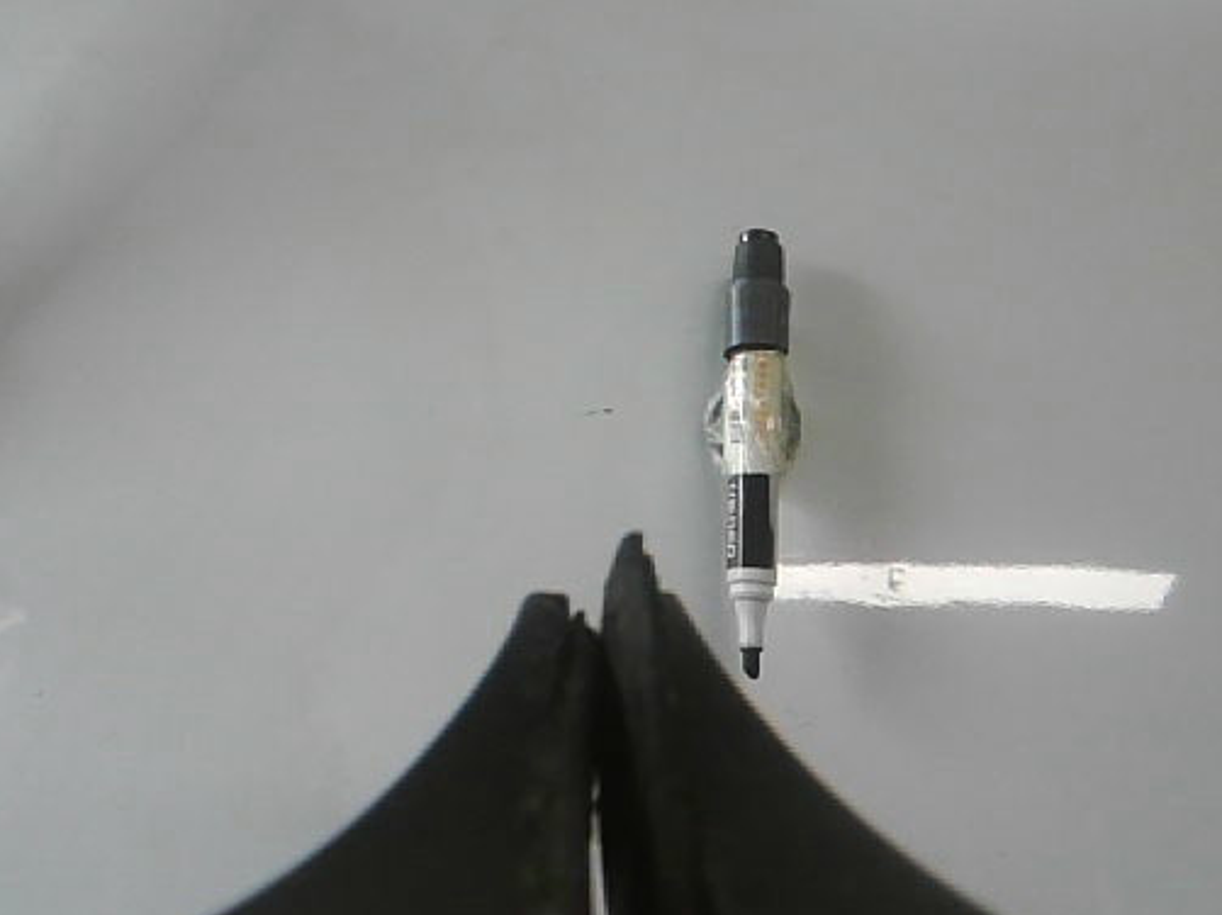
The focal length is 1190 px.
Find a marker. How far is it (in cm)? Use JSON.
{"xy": [753, 417], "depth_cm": 35.7}
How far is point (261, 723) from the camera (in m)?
0.37
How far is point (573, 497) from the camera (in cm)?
38.0
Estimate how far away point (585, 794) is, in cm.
9.2
